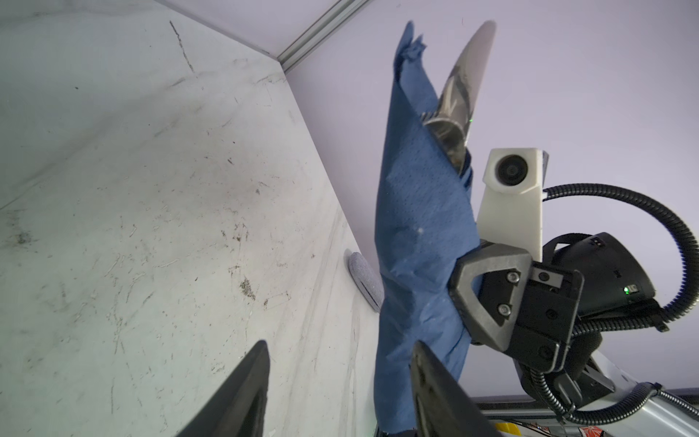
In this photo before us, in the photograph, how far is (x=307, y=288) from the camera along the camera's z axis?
0.408 m

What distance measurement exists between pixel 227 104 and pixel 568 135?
2.071 ft

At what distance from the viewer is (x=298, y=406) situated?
1.039 ft

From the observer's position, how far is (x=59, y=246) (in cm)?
18.3

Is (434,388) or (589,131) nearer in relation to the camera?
(434,388)

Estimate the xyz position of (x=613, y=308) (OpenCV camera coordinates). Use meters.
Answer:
(0.220, 0.071, 0.199)

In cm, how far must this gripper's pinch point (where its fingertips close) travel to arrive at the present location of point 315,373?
31.5

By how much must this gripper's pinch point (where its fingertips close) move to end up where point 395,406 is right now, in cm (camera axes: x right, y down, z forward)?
(3.2, 5.5, 5.1)

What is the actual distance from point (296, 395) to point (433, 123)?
0.351m

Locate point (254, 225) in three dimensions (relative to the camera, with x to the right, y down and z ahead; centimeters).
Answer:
(-12.8, 1.4, 35.4)

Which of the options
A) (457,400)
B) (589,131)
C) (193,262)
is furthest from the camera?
(589,131)

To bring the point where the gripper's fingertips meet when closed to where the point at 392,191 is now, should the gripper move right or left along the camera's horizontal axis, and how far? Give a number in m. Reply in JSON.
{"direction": "right", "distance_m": 0.021}

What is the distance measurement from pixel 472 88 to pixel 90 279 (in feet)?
0.926

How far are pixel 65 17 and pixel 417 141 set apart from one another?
1.189 ft

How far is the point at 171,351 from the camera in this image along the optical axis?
0.221m

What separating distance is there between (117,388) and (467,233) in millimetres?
267

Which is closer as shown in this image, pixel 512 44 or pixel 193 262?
pixel 193 262

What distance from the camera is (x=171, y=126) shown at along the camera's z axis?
294 mm

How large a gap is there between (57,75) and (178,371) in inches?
10.54

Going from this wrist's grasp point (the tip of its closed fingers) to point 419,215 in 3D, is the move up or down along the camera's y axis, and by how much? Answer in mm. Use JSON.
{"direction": "up", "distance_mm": 51}

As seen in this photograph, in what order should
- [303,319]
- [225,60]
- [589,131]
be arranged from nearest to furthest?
[303,319]
[225,60]
[589,131]

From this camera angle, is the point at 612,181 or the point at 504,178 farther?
the point at 612,181

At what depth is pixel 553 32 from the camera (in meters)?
0.451

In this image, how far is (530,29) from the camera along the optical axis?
462 mm

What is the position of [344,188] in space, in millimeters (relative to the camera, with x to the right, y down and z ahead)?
(4, -69, 679)

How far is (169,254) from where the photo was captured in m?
0.246

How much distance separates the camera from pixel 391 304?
0.134 metres
